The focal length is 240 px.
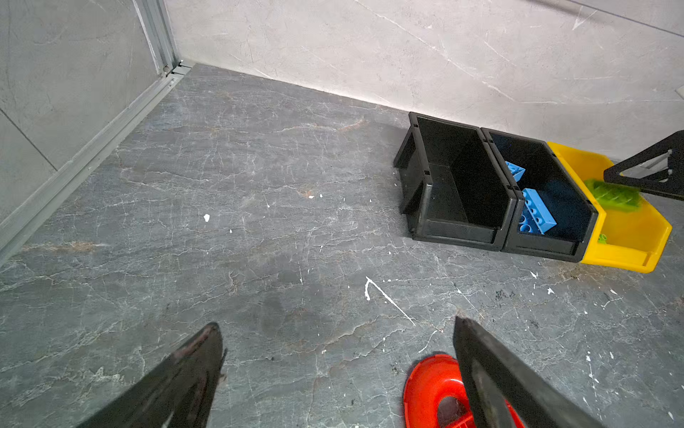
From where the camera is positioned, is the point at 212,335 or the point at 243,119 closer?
the point at 212,335

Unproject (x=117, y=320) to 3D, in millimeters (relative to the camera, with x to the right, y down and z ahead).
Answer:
(-200, 98, 213)

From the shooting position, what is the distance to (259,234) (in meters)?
0.287

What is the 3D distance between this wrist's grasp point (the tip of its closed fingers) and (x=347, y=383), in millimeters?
162

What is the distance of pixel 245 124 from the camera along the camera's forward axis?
399mm

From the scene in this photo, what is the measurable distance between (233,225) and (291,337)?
13.8 cm

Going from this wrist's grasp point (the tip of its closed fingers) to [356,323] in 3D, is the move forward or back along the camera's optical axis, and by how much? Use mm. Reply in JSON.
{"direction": "forward", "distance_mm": 156}

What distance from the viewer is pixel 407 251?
0.314 metres

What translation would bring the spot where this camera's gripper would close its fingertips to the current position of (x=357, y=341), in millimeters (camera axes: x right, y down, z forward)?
(17, 79, 146)

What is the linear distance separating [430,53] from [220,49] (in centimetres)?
42.8

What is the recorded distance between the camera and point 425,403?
0.211 metres

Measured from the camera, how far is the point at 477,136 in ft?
1.209

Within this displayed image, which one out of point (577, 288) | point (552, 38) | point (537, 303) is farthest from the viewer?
point (552, 38)

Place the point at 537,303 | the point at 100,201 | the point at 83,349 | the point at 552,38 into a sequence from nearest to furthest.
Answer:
the point at 83,349
the point at 100,201
the point at 537,303
the point at 552,38

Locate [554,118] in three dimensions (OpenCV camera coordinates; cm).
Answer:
(50.0, -18.3, 55.9)

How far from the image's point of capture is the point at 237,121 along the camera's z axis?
1.311 ft

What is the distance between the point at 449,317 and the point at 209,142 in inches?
15.41

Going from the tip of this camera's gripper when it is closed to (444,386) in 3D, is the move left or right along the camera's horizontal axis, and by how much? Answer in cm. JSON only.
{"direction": "right", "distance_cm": 9.7}

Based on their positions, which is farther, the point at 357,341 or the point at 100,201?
the point at 100,201

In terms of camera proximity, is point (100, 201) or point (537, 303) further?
point (537, 303)

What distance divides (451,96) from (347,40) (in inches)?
10.01

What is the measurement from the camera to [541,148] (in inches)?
15.39

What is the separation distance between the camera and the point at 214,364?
88mm

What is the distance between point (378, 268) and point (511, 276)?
187 mm

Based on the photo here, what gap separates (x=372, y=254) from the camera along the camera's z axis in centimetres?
30.2

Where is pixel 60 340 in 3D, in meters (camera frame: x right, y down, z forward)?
(-0.233, 0.107, 0.198)

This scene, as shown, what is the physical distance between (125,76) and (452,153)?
58.5 centimetres
